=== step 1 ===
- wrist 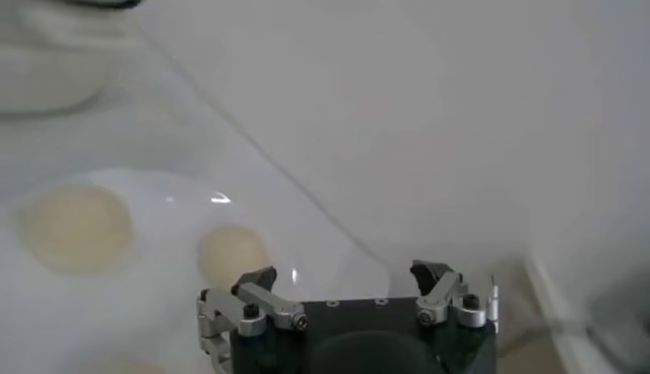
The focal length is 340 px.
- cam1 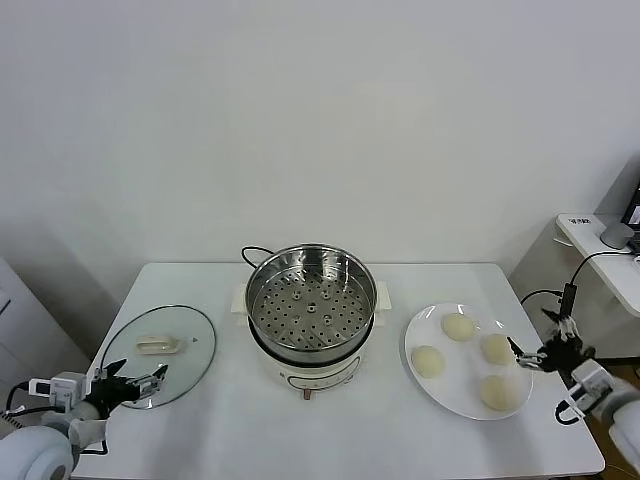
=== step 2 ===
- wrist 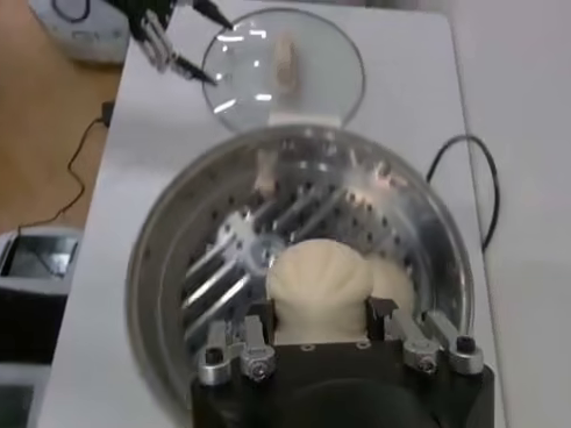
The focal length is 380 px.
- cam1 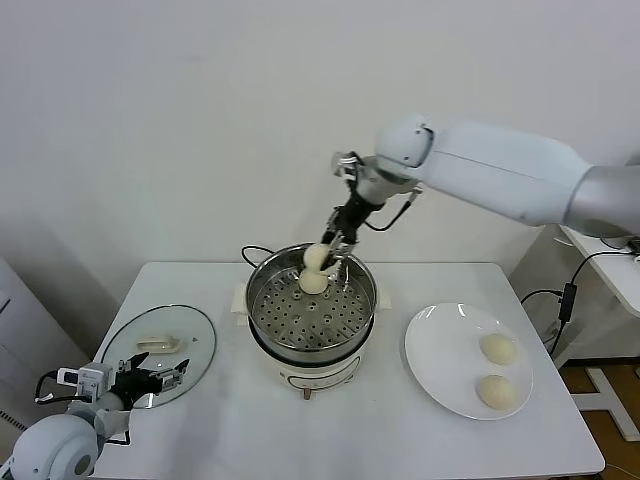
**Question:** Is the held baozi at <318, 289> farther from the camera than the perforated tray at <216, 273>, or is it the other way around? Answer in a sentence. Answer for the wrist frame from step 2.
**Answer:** The perforated tray is further.

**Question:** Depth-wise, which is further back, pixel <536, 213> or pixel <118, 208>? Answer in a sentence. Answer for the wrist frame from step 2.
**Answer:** Pixel <118, 208> is deeper.

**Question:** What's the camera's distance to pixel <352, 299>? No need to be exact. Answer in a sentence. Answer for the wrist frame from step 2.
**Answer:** I'd estimate 22 centimeters.

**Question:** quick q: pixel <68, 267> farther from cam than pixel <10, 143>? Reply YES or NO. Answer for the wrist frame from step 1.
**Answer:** NO

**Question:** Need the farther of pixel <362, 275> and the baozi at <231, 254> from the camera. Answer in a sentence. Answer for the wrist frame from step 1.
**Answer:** The more distant is pixel <362, 275>.

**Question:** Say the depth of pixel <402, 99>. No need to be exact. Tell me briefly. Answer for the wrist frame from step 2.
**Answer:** Maybe 66 centimeters.

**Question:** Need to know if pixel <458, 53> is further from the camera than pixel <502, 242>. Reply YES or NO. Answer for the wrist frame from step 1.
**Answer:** NO

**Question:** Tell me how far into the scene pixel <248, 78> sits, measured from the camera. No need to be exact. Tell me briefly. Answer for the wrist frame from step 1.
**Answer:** 59 centimeters.

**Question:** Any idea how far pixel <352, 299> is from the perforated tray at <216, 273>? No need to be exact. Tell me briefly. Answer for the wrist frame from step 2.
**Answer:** About 21 centimeters, straight-line.

